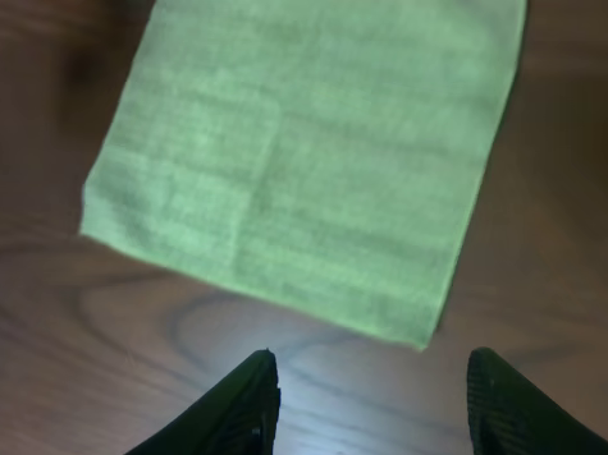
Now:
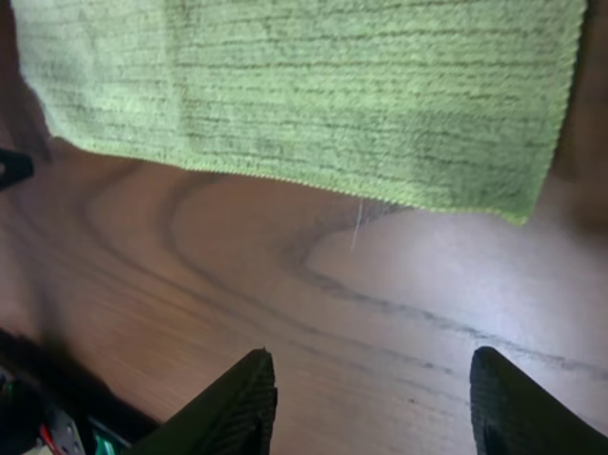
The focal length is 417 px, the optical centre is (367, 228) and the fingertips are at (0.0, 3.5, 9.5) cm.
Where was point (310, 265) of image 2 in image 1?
[293, 361]
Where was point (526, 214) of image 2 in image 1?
[425, 345]
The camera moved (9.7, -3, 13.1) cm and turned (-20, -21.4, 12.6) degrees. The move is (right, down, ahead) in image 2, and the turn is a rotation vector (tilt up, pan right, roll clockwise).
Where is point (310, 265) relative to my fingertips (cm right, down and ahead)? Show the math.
In image 1: (293, 361)
Lens distortion: small
Corrected for the turn = (293, 361) rotated by (20, 21.4, -12.6) degrees = (465, 207)
Disparity in x = 465 - 310 = 155 px
Pixels from centre = 465 - 367 = 98 px
Depth = (focal length * move right - pixels from centre * move ahead) / disparity = (417 * 9.7 - 98 * 13.1) / 155 = (4044.9 - 1283.8) / 155 = 2761.1 / 155 = 17.8 cm
Right of the camera = (x - centre x) * depth / focal length = (310 - 367) * 17.8 / 417 = -2.4 cm
Down from the camera = (y - centre y) * depth / focal length = (265 - 228) * 17.8 / 417 = 1.6 cm
Offset = (right, down, depth) - fingertips = (-2.4, 1.6, 17.8) - (0.0, 3.5, 9.5) = (-2.4, -1.9, 8.3) cm
Between the fingers? no
